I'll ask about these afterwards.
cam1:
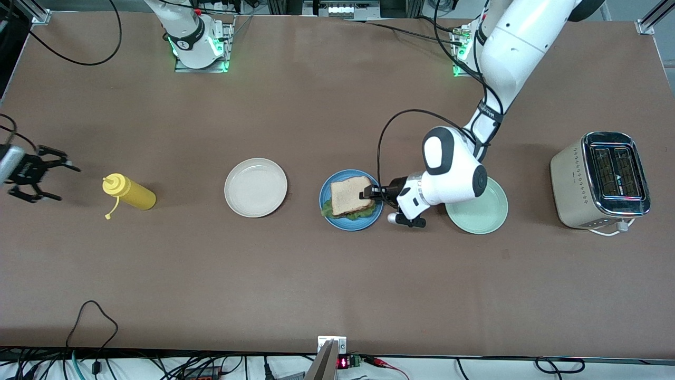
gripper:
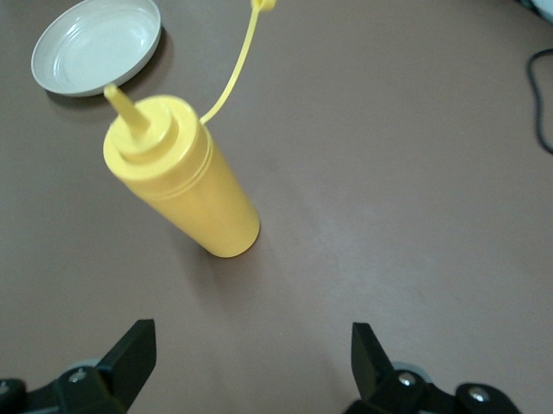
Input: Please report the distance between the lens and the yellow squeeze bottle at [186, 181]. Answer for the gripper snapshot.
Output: 203 mm
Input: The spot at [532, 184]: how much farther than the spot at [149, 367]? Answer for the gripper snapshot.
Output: 165 mm
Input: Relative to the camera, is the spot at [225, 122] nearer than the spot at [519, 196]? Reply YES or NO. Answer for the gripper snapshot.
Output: NO
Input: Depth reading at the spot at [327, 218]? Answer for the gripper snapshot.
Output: 329 mm
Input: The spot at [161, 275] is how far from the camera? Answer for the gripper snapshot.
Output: 337 mm
